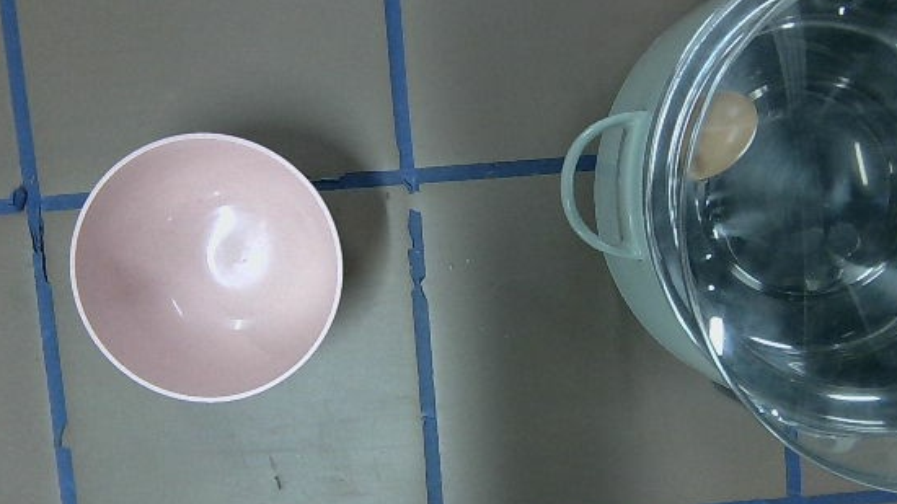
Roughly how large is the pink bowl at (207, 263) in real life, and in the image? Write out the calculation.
Real size: about 14.3 cm
Opposite edges: (70, 267), (341, 267)
Apparent size = 341 - 70 = 271 px
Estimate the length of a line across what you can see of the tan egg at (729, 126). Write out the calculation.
Real size: about 4.8 cm
Opposite edges: (708, 176), (744, 94)
Apparent size = sqrt((744 - 708)^2 + (176 - 94)^2) = 90 px
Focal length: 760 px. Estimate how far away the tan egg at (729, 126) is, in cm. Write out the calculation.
Depth = focal length * real size / apparent size = 760 * 4.8 / 90 = 40.5 cm
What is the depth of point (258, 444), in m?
0.495
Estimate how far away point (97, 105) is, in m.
0.475
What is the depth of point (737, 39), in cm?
35.1
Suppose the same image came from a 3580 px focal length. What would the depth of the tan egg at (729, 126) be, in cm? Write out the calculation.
Depth = focal length * real size / apparent size = 3580 * 4.8 / 90 = 190.9 cm
